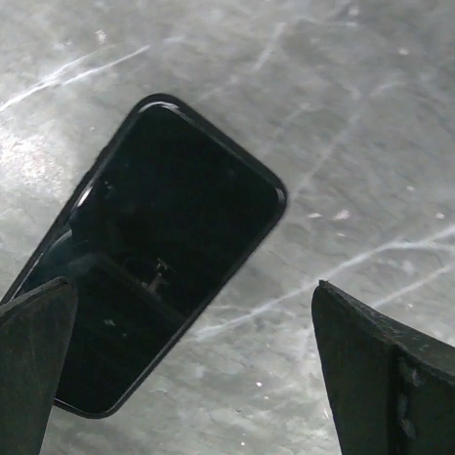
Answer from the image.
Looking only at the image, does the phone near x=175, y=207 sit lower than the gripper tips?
No.
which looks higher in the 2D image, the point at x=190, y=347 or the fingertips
In the 2D image, the fingertips appear higher than the point at x=190, y=347.
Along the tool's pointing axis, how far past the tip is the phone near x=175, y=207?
Around 3.9 cm forward.
